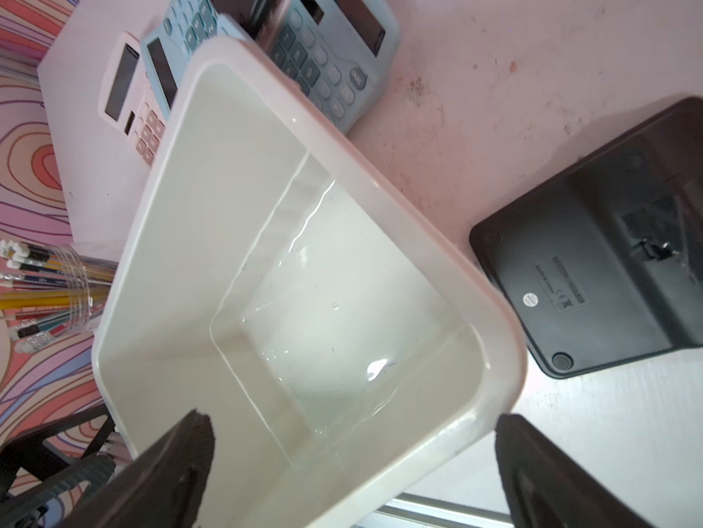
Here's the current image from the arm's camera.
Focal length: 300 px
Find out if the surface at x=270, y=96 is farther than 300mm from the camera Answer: no
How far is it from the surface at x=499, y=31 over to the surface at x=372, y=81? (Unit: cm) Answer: Close to 9.6cm.
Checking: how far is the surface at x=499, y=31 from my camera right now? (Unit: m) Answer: Its depth is about 0.210m.
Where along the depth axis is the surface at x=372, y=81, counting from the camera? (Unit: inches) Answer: Close to 9.3in.
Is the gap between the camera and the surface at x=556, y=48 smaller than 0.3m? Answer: yes
